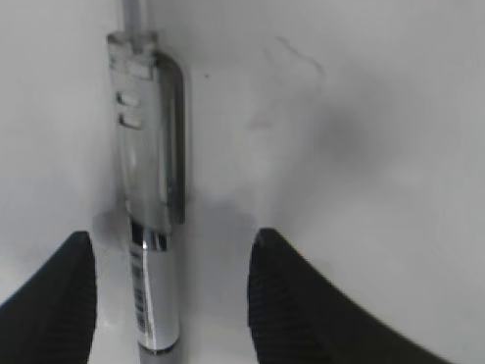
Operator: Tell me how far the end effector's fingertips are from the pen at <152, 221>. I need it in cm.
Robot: 1.1
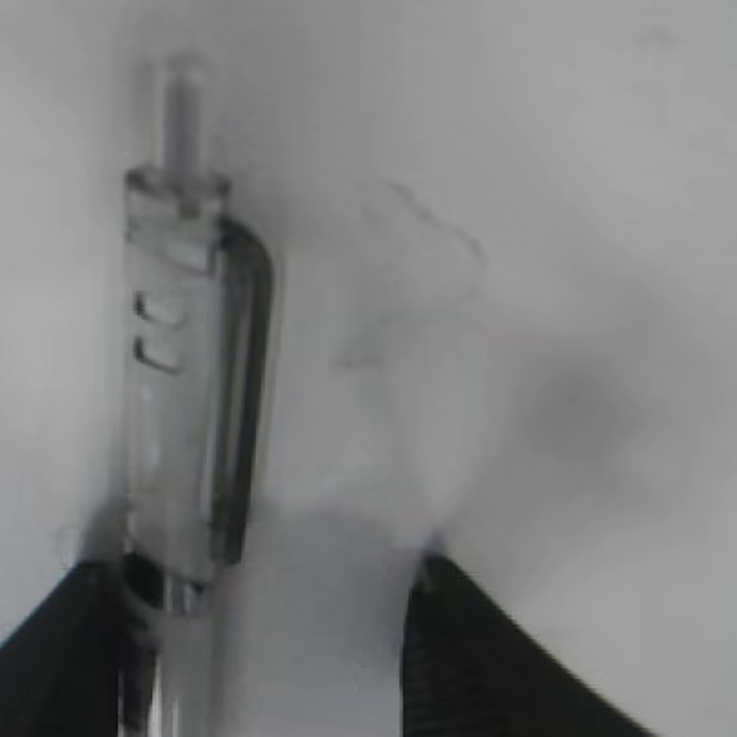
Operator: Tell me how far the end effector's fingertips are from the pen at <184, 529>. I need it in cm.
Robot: 2.1
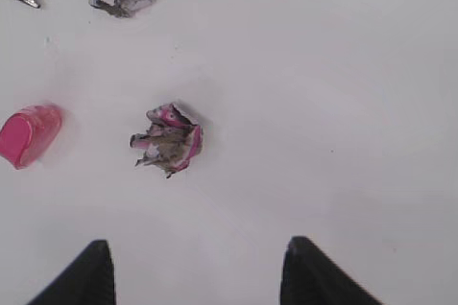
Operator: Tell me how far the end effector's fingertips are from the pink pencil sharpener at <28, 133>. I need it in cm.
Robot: 18.0
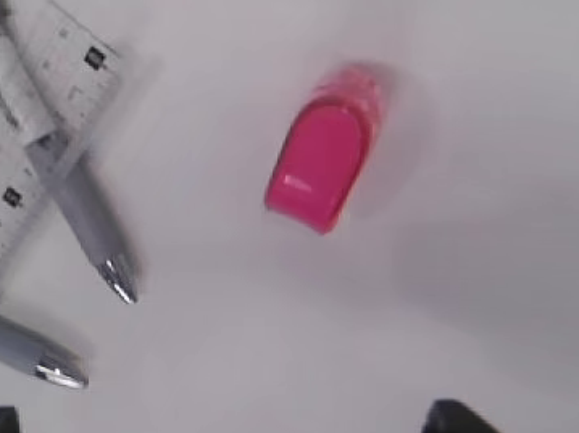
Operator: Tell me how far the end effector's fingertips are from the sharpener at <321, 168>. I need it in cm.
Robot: 8.0
